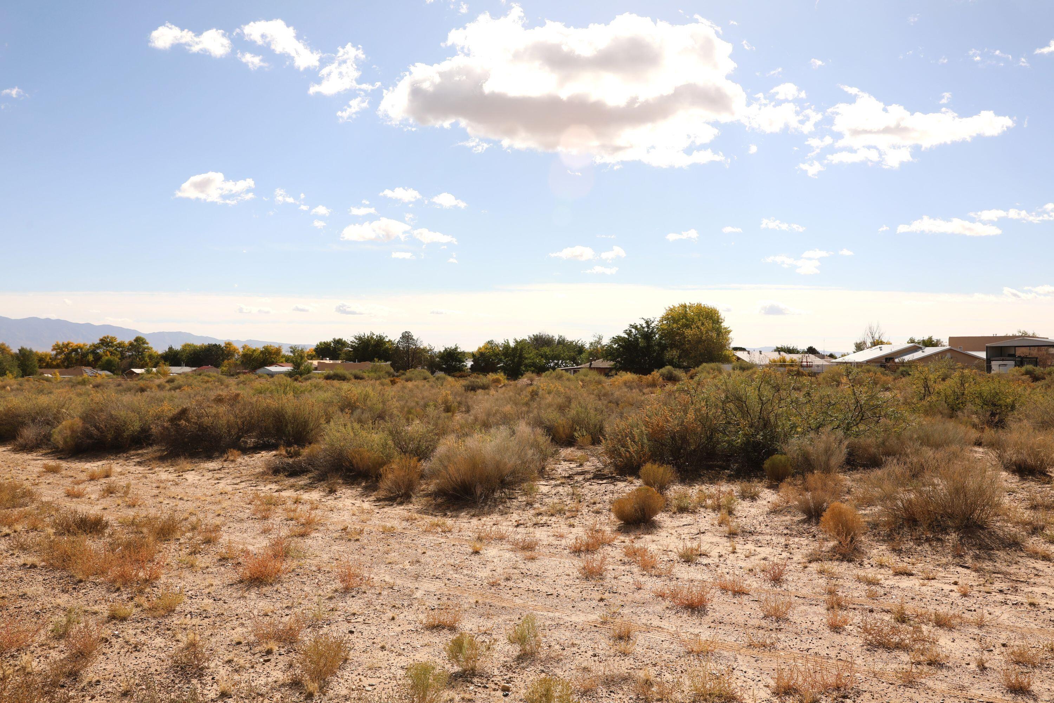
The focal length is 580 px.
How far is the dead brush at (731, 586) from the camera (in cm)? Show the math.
Edges: (718, 578), (749, 591)
Physical span across the line of sight ≈ 35.0 cm
Span in pixels = √((749 - 718)² + (591 - 578)²) = 34 px
Depth = focal length × physical span / span in pixels = 580 × 35.0 / 34 = 597.1 cm
